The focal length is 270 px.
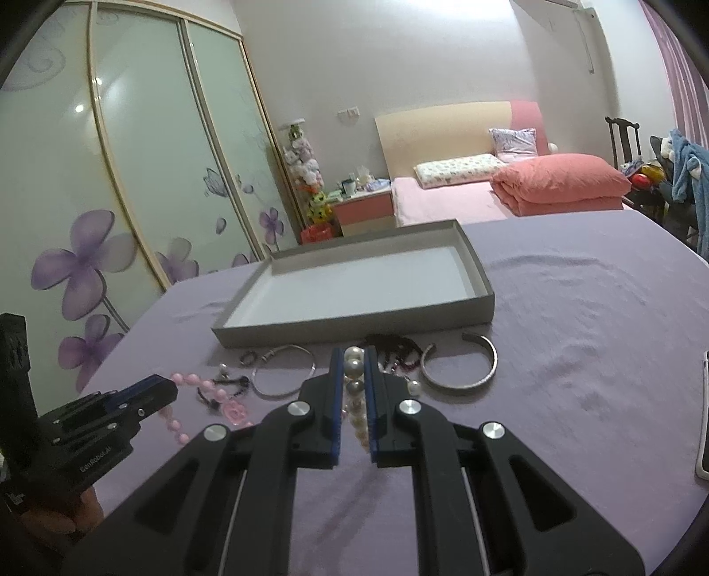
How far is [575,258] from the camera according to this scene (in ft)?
0.891

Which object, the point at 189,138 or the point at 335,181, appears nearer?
the point at 189,138

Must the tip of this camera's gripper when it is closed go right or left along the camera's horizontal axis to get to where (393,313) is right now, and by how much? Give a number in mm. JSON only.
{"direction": "right", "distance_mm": 35}

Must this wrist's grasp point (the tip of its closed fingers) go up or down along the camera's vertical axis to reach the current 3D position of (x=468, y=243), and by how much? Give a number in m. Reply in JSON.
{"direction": "up", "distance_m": 0.095}

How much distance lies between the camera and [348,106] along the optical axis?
1.841 m

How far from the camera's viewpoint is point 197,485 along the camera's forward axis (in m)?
0.043

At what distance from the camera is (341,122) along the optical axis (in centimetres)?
192.1

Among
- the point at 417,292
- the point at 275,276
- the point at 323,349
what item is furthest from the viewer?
the point at 275,276

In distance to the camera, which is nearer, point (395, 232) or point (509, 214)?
point (395, 232)

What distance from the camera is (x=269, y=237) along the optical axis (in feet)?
6.015

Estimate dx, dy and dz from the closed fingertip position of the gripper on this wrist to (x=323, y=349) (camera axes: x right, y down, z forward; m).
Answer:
(-0.032, 0.026, 0.146)

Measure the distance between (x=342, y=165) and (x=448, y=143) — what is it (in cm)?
89.2

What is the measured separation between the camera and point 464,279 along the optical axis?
308 millimetres

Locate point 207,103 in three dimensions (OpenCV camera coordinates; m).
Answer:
(-0.862, -1.091, 1.155)

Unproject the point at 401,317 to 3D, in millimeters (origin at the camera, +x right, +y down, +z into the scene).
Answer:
(44, 26, 246)

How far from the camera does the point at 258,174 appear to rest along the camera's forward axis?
69.43 inches

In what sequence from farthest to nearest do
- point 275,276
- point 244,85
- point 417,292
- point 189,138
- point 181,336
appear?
point 244,85
point 189,138
point 275,276
point 181,336
point 417,292

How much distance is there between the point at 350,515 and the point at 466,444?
0.127m

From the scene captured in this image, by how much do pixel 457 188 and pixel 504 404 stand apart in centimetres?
164.8

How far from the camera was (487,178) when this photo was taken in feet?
5.110

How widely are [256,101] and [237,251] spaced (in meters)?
1.380

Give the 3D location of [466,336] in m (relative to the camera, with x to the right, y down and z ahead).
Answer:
(0.103, 0.043, 0.231)

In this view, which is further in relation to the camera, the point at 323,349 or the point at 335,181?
the point at 335,181

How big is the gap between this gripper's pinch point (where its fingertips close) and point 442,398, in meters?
0.103

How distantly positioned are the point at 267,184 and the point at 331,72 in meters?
1.088

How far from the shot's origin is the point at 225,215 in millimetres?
1411

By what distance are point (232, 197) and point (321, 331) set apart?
1.526 metres
